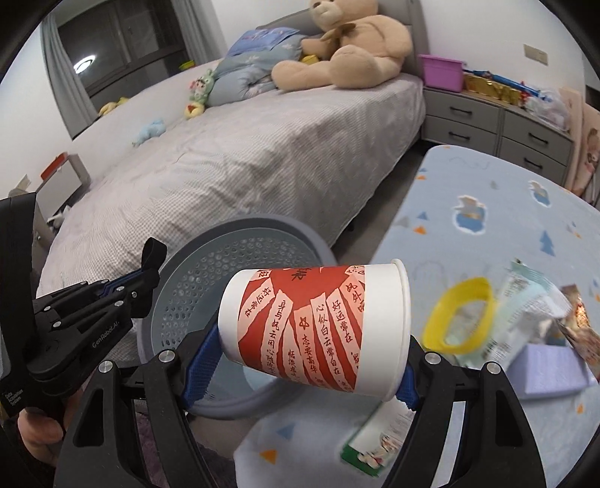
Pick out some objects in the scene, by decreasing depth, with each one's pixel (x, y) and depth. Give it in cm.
1. bed: [315, 158]; 53.7 cm
2. gray plastic basket: [195, 279]; 34.3 cm
3. yellow plastic ring: [435, 331]; 17.8 cm

